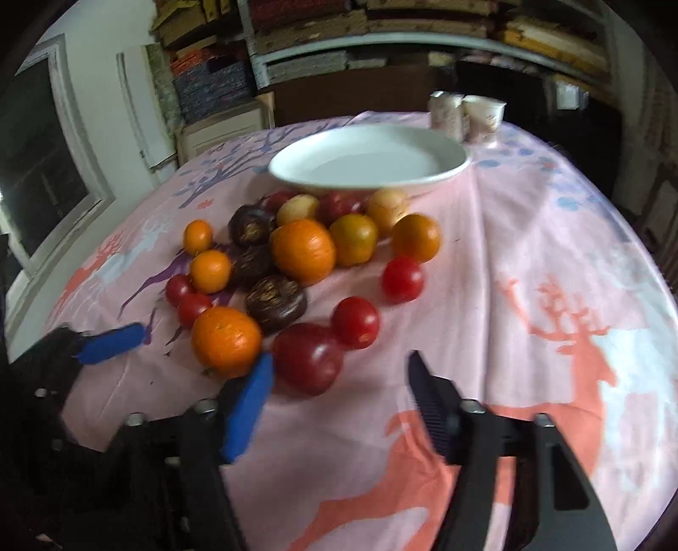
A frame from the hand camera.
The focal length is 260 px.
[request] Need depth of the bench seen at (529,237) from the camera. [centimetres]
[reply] 18.7 centimetres
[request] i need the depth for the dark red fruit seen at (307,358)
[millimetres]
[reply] 119 millimetres
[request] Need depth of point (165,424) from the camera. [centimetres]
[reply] 6.6 centimetres
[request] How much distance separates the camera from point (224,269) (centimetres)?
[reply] 19.4 centimetres
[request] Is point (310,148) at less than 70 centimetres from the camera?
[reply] Yes
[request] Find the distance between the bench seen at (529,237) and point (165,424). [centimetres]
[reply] 27.6 centimetres
